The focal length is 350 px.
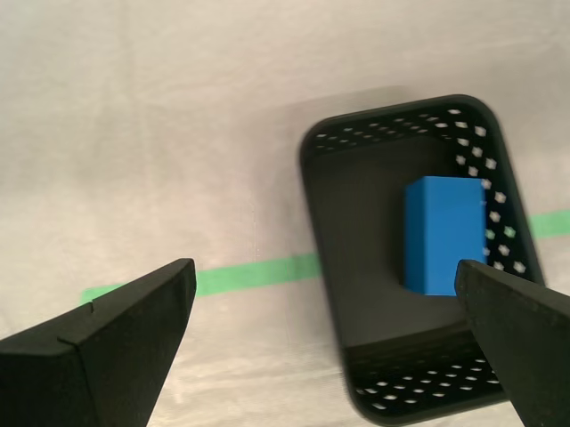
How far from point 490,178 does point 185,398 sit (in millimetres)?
272

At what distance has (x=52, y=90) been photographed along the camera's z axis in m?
0.28

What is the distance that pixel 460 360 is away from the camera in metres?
0.26

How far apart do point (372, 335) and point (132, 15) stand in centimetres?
32.5

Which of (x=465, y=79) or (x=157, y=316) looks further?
(x=465, y=79)

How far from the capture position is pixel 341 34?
290mm

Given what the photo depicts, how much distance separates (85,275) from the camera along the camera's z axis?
26.6 cm

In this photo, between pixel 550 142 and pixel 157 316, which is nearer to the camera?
pixel 157 316

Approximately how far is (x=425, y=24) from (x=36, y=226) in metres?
0.36

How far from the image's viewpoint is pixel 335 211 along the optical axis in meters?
0.28

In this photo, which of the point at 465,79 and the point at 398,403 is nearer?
the point at 398,403

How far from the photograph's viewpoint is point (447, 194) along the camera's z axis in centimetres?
23.5

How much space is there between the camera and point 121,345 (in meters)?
0.07

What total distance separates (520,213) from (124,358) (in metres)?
0.24

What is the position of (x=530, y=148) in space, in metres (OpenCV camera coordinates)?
(0.199, -0.058, 0.288)

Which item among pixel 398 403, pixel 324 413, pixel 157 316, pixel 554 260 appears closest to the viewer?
pixel 157 316

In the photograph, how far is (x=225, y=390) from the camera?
0.26m

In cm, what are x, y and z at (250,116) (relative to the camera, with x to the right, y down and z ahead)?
(-3.4, -8.1, 28.2)

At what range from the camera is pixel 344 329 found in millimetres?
264

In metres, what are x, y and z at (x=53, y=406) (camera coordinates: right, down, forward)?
(-0.036, 0.029, 0.053)

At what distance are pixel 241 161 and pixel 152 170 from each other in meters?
0.07

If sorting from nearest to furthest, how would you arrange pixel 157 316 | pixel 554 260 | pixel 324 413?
pixel 157 316, pixel 324 413, pixel 554 260

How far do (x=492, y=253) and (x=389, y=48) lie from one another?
18.5 centimetres
